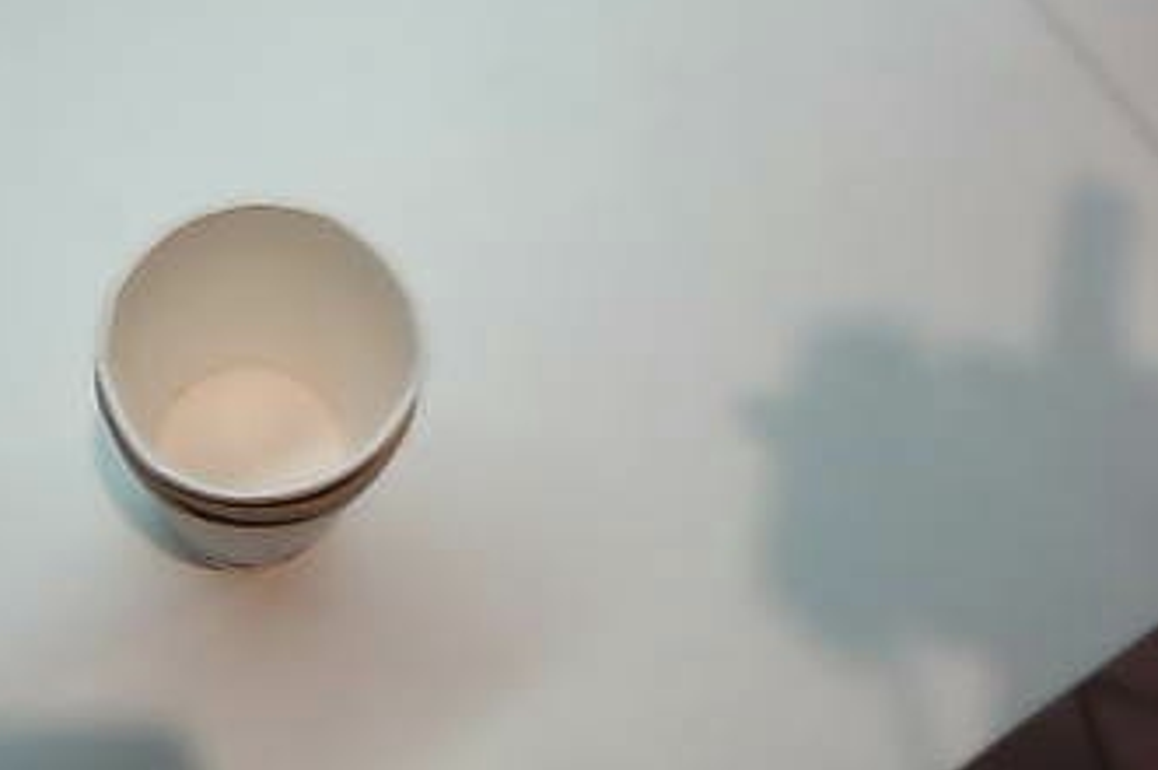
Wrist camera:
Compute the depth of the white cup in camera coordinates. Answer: ~42 cm
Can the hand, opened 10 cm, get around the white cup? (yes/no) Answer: Yes
